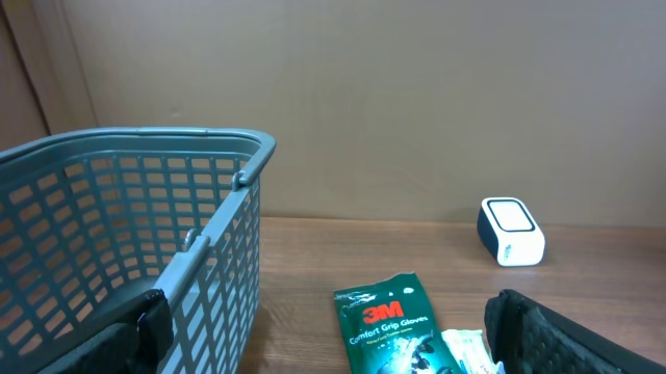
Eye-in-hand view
How far to go forward till I'm level with the crinkled green glove packet? Report lengths in mm. Tell me briefly.
234 mm forward.
Tell me whether the crinkled green glove packet is left or right of the end effector. Tell me briefly.
right
Given the wrist camera frame, should the end effector be moved up or down to point directly at the crinkled green glove packet? Tell me briefly.
Move down in the image.
